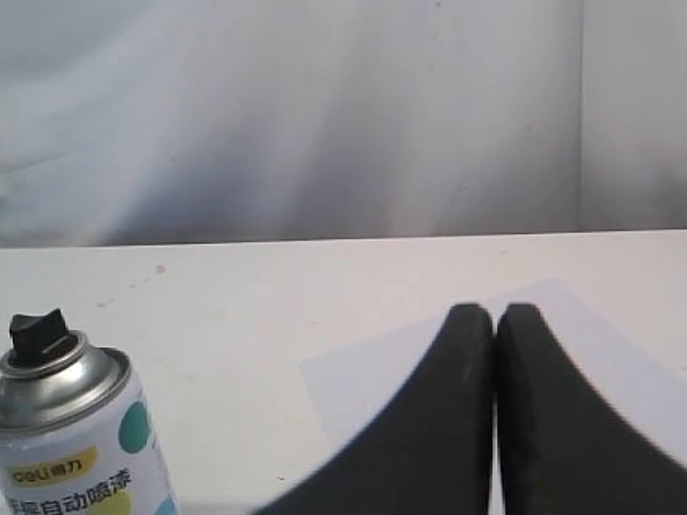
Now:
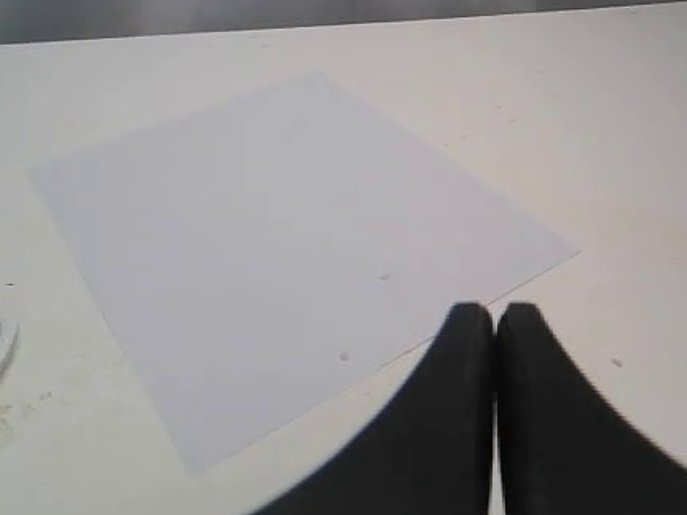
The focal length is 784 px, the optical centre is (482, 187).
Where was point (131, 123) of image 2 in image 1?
[386, 323]
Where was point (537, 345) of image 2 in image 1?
on the gripper
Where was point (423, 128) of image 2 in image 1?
[657, 348]
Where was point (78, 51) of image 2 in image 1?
[343, 251]
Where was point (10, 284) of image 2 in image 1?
[282, 479]
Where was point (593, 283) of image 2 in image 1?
out of view
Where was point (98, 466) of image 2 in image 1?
out of view
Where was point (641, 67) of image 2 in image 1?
out of view
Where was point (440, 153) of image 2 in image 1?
[677, 378]
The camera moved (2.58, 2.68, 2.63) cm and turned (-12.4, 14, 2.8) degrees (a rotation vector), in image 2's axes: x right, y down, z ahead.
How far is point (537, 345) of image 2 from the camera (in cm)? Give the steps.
Same point in image 1: it moves with the camera, so can't triangulate
Estimated depth ≈ 10.0 cm
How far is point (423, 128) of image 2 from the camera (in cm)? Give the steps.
Same point in image 1: (657, 348)
Lens distortion: small
Without the rotation = (657, 348) rotated by (12.4, -14, -2.8) degrees = (464, 170)
Shift in y = 170 - 128 = 42 px
Pixels from centre = 170 - 187 = -17 px
Depth = (focal length * move down - pixels from centre * move ahead) / shift = (784 * 2.68 - (-17) * 2.63) / 42 = (2101.12 - (-44.71)) / 42 = 2145.83 / 42 = 51.1 cm
